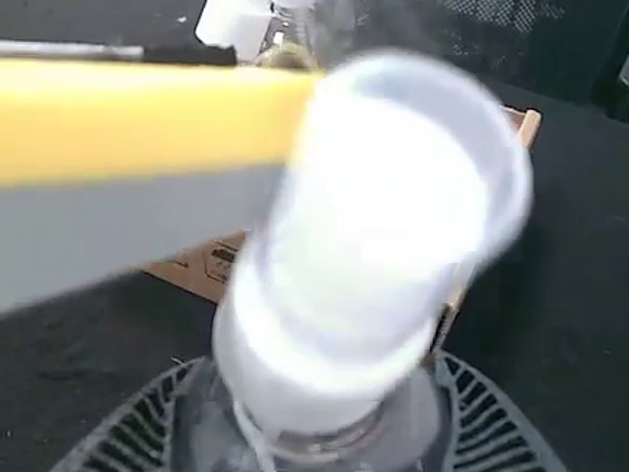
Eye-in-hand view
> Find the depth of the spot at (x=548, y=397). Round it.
25 cm
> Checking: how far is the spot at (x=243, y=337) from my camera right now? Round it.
8 cm
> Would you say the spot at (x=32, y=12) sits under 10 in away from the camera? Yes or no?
no
